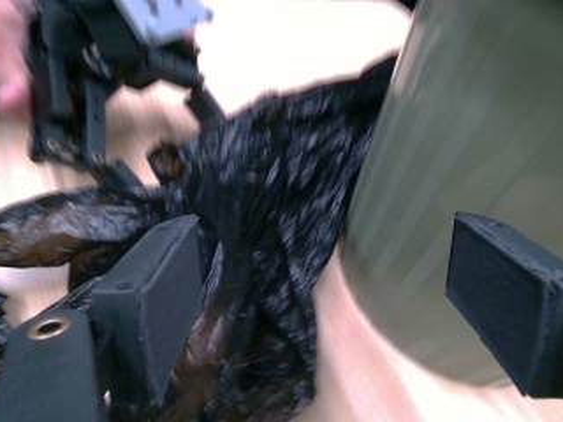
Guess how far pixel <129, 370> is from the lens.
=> Roughly 68 millimetres from the viewpoint.
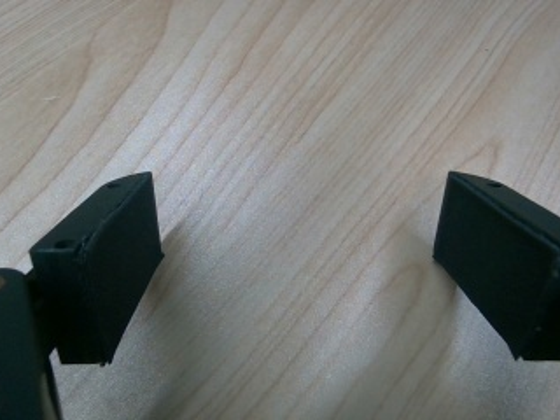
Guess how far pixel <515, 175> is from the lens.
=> Roughly 117 millimetres from the viewpoint.
